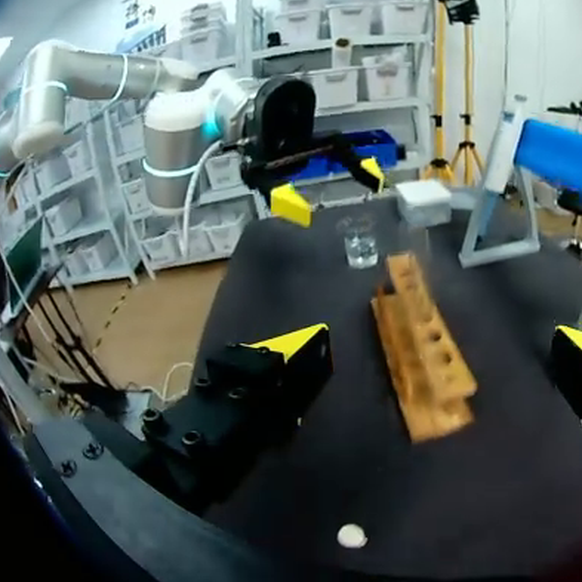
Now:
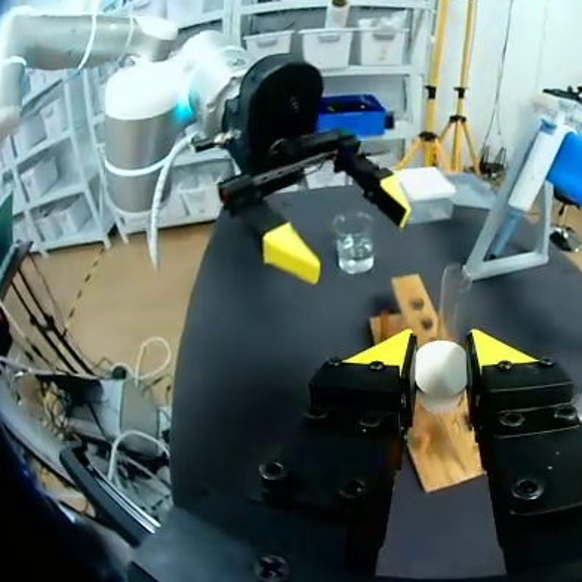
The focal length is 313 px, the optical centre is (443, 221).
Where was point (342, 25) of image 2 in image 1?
[347, 64]
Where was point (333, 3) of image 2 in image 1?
[337, 44]
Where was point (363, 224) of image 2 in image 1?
[366, 223]
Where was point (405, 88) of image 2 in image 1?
[414, 120]
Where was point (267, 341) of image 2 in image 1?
[280, 323]
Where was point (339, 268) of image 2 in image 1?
[349, 266]
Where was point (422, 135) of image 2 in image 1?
[434, 162]
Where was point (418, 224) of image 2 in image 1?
[421, 228]
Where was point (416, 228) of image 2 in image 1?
[420, 232]
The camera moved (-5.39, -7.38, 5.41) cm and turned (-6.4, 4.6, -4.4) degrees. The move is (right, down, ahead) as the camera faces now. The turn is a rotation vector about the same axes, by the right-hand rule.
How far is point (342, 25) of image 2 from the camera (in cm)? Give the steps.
Same point in image 1: (347, 64)
Lens distortion: too large to triangulate
Depth by eye ≈ 135.9 cm
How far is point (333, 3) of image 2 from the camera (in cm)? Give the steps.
Same point in image 1: (337, 44)
Lens distortion: too large to triangulate
Depth by eye ≈ 121.2 cm
